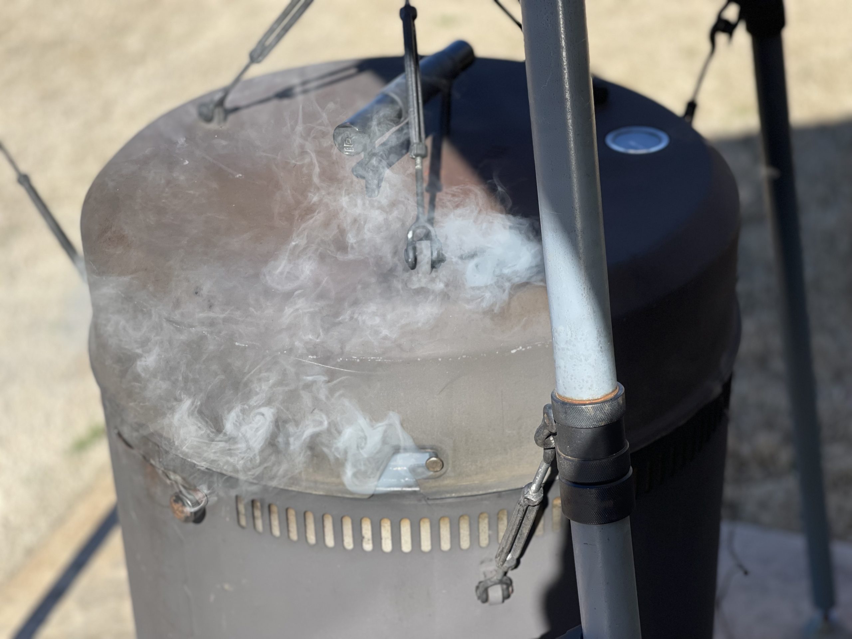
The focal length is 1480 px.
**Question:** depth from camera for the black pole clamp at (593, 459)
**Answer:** 1.2 m

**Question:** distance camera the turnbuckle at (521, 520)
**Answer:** 1.3 m

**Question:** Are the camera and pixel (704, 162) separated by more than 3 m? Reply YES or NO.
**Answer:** NO

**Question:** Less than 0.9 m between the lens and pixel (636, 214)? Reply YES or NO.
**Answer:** NO

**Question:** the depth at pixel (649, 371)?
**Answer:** 1.3 m

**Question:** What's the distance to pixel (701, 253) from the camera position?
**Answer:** 1.4 m

